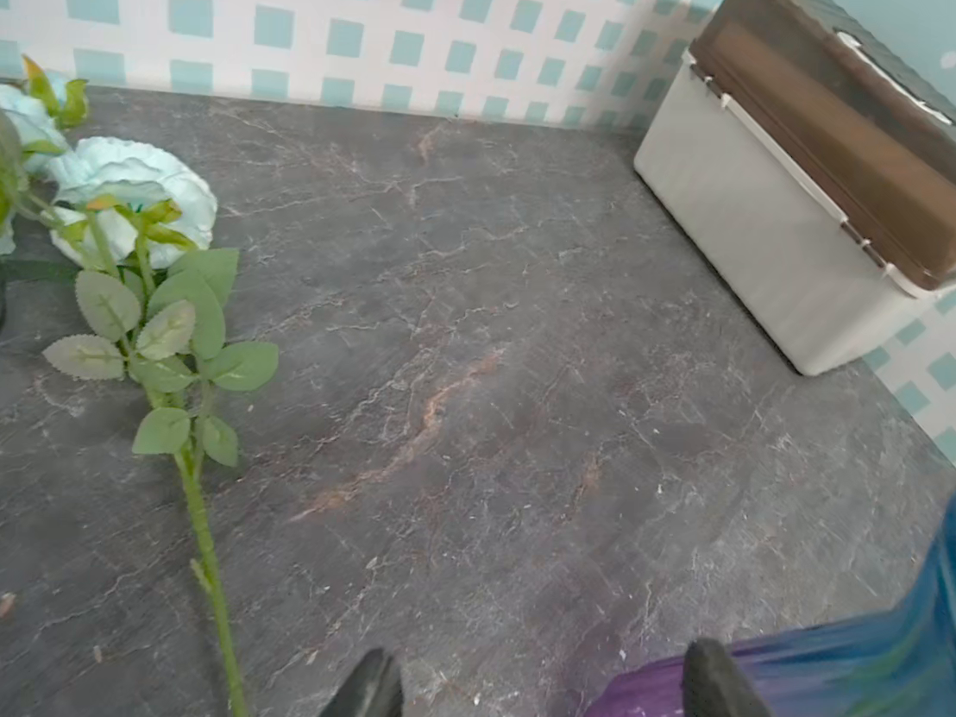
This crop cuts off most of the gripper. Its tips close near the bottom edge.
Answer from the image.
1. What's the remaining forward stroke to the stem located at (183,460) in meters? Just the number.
0.159
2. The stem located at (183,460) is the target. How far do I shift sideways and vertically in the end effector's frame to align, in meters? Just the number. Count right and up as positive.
-0.167, -0.077
